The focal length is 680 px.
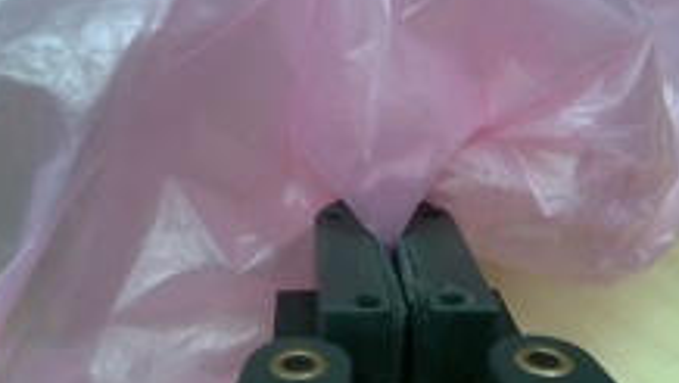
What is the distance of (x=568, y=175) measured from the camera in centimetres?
11.6

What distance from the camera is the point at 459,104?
11.0 cm

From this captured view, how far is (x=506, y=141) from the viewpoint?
4.57 inches

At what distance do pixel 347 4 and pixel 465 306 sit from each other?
2.01 inches

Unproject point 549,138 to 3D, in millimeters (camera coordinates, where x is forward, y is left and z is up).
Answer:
(113, -35, 9)

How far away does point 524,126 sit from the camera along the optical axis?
115mm

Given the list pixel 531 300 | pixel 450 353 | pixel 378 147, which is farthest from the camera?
pixel 531 300

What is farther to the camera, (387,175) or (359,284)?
(387,175)

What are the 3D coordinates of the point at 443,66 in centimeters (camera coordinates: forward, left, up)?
(10.9, -1.7, 2.0)

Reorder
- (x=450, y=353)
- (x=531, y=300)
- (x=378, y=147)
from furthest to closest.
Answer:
(x=531, y=300) > (x=378, y=147) > (x=450, y=353)

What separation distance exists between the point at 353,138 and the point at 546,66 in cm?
3.4

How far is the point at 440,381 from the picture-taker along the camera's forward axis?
0.079 m

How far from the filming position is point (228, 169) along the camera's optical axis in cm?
12.0

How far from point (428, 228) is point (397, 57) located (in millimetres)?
27

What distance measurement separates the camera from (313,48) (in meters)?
0.111

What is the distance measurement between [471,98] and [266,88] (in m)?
0.034

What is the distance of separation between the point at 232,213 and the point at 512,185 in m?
0.049

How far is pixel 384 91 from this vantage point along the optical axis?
0.103m

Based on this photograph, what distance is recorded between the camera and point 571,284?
0.670 feet

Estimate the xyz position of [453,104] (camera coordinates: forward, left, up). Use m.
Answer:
(0.109, -0.018, 0.014)

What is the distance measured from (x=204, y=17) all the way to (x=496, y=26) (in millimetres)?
46

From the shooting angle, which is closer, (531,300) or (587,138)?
(587,138)
